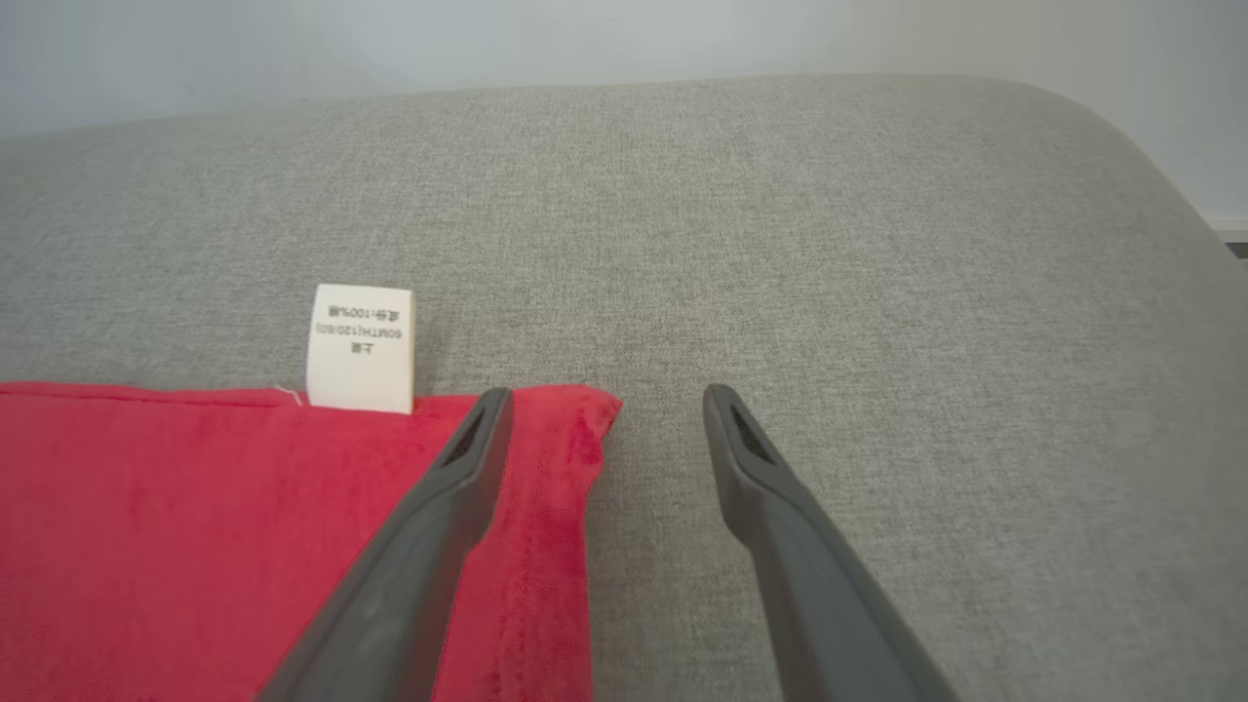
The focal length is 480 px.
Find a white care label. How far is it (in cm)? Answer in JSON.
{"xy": [362, 334], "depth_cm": 12.1}
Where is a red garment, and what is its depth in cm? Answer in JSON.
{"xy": [197, 503], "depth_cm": 11.9}
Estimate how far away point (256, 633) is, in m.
0.108
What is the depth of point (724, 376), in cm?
14.0
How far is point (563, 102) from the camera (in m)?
0.224
